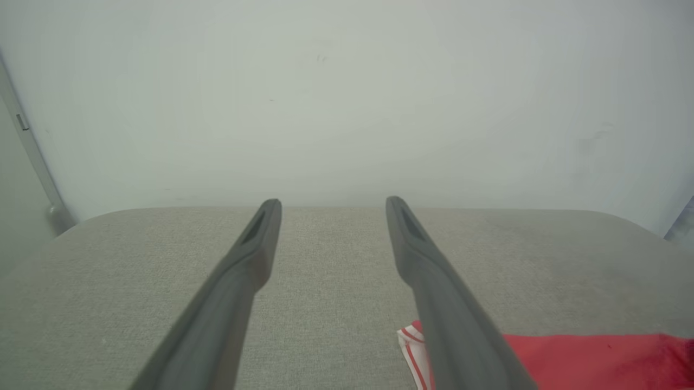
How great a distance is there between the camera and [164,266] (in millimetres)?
329

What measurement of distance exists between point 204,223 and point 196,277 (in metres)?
0.13

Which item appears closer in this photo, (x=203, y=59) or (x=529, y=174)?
(x=203, y=59)

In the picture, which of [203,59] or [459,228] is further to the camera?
[203,59]

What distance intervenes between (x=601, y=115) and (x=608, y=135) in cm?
7.0

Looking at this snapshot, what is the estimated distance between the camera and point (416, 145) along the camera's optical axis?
66.2 centimetres

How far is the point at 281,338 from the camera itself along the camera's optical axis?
10.01 inches

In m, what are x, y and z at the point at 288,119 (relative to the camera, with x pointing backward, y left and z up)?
(-0.609, 0.131, 0.150)

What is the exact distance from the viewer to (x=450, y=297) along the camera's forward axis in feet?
0.21

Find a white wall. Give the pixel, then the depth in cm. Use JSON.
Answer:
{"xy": [347, 98], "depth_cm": 60.0}

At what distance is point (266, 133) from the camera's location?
0.62 m

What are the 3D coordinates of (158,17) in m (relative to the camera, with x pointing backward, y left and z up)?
(-0.505, 0.367, 0.330)

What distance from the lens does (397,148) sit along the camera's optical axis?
66.0cm

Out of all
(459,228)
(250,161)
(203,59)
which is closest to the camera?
(459,228)

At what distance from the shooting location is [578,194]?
768 millimetres

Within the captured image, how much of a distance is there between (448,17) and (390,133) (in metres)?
0.27

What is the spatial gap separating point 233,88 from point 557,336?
2.188 feet

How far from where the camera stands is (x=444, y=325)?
5.9 centimetres

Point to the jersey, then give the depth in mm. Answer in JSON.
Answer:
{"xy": [574, 357], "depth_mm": 246}
